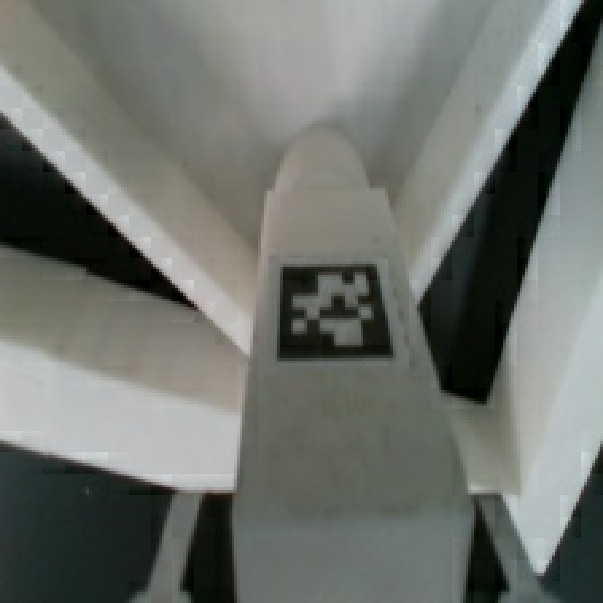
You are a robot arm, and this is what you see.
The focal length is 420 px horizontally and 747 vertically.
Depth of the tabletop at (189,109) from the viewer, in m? 0.13 m.
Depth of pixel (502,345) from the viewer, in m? 0.16 m.
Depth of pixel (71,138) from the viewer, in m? 0.11 m.
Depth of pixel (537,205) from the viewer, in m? 0.15 m.
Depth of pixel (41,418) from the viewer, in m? 0.13 m.
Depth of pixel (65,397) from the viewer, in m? 0.13 m.
